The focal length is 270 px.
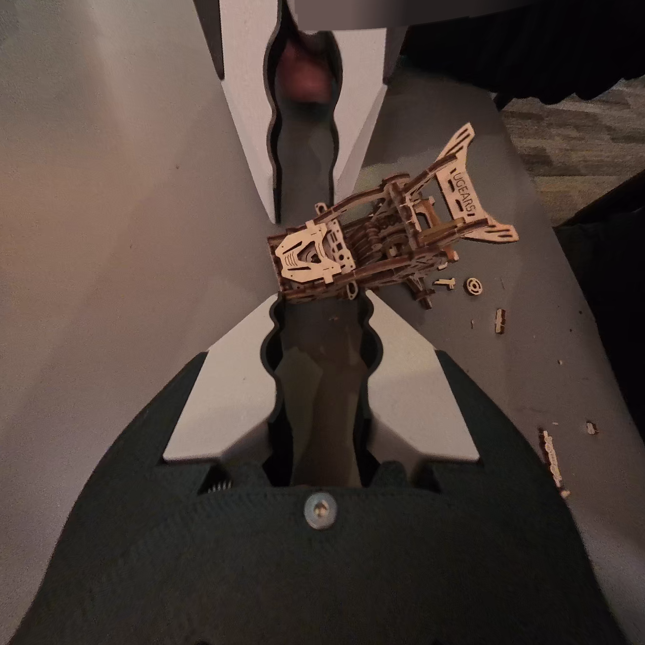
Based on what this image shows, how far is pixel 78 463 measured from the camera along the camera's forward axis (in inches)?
4.44

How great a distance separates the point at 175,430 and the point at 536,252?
0.281 metres

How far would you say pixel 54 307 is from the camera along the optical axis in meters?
0.125

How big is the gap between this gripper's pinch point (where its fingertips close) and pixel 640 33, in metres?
0.326

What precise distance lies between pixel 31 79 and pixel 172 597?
0.248 meters

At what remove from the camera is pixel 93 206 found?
14.1 cm

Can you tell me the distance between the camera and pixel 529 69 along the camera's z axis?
9.58 inches

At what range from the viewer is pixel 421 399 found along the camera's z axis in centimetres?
7.5

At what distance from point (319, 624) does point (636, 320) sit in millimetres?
286

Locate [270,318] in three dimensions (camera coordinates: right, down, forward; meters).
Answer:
(-0.021, -0.002, 0.110)

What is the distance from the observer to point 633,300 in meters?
0.203

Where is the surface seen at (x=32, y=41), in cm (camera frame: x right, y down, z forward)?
(-16.6, -16.1, 15.5)

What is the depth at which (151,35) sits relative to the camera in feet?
0.586

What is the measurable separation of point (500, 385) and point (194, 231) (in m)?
0.215

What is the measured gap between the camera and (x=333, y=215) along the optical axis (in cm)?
14.0

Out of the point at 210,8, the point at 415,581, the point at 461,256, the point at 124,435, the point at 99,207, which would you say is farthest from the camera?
the point at 461,256

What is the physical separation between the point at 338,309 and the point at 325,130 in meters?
0.138

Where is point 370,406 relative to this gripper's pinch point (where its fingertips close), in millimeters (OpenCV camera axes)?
(13, 38, -78)

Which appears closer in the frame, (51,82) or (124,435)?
(124,435)

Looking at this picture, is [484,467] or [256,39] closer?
[484,467]

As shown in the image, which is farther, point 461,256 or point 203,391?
point 461,256

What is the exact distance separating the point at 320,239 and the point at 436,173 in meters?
0.062

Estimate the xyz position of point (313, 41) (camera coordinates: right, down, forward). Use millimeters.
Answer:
(-5, -158, 152)

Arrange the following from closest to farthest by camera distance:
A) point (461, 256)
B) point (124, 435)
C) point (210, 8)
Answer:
point (124, 435) → point (210, 8) → point (461, 256)

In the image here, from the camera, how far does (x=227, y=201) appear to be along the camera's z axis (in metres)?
0.163

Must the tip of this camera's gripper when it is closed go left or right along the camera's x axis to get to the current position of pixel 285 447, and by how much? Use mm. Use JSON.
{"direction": "left", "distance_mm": 19}

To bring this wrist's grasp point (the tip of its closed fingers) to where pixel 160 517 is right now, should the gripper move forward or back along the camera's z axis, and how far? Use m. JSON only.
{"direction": "back", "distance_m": 0.100}
